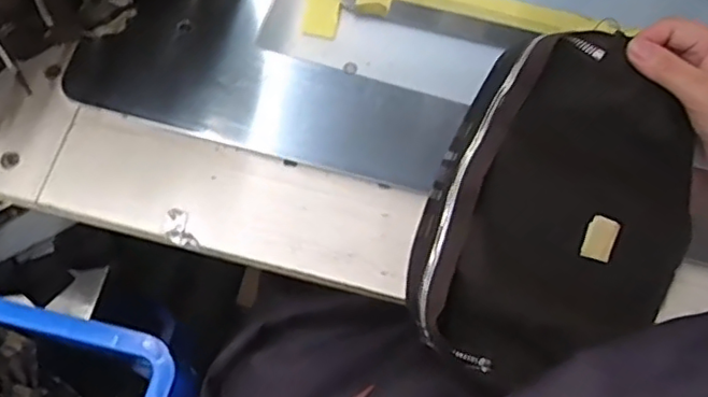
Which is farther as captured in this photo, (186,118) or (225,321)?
(225,321)

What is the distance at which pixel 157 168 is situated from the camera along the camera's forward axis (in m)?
0.438

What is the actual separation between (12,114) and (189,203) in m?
0.134

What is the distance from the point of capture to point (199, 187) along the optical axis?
0.435 m

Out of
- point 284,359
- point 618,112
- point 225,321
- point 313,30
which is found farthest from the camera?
point 225,321

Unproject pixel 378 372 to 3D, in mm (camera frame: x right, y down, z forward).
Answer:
(19, 135, 511)

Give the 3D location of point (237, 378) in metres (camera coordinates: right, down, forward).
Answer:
(-0.098, 0.151, 0.561)

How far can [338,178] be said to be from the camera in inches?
17.21

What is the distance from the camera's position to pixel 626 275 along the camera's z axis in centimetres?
41.4

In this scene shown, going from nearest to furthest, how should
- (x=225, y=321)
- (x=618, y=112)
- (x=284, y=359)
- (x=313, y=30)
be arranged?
(x=618, y=112) → (x=313, y=30) → (x=284, y=359) → (x=225, y=321)

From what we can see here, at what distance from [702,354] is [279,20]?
339 millimetres

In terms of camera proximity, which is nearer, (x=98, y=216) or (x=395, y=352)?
(x=98, y=216)

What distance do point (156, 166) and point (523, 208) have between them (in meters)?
0.242

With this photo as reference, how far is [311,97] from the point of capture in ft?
1.477

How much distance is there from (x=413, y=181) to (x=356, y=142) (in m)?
0.047

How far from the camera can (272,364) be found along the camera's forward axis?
55.0cm

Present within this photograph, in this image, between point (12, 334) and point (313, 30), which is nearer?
point (313, 30)

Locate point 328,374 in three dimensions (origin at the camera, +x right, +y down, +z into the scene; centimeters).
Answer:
(-2.0, 14.0, 52.8)

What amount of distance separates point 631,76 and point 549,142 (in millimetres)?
65

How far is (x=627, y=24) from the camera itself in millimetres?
546

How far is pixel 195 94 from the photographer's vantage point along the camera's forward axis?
456mm

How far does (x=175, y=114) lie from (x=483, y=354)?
25.7 cm

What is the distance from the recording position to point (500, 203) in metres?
0.420
